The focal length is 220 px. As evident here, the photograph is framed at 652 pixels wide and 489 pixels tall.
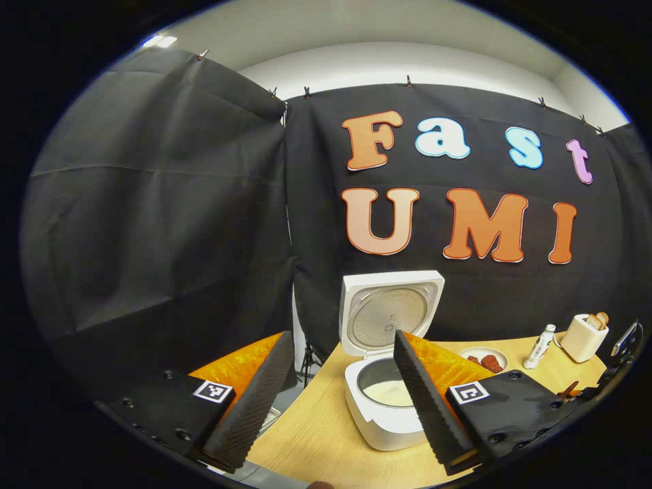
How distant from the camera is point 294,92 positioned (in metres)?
0.974

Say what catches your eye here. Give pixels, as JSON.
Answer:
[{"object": "rice cooker", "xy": [388, 428]}]

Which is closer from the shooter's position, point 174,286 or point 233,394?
point 233,394

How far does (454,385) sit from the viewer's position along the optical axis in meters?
0.066

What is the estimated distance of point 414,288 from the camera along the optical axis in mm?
394

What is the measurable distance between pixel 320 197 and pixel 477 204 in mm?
675

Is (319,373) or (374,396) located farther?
(319,373)

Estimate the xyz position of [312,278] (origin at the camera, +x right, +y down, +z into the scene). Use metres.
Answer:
(-0.068, 0.182, 1.023)

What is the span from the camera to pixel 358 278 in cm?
37.8

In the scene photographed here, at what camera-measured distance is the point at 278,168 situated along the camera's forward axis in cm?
96.2

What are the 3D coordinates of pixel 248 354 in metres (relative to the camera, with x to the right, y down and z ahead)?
(-0.048, 0.074, 0.109)

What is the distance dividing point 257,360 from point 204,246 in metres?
0.615

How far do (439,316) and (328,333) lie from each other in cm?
56.0

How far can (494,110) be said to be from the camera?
568mm

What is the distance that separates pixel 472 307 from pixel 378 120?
1.012 metres

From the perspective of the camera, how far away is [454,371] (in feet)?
0.257

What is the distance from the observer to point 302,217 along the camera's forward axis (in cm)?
99.7

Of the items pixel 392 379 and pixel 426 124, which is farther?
pixel 426 124
